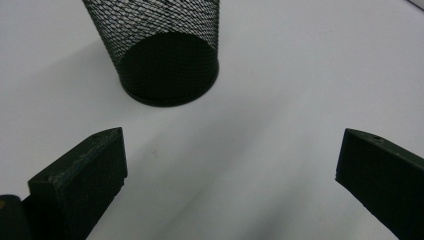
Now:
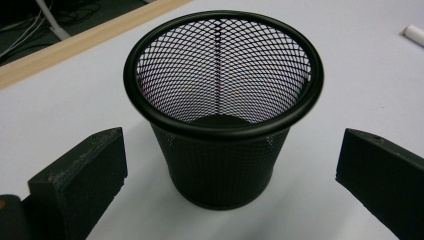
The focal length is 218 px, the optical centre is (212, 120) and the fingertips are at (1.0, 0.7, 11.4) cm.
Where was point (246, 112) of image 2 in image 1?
[197, 28]
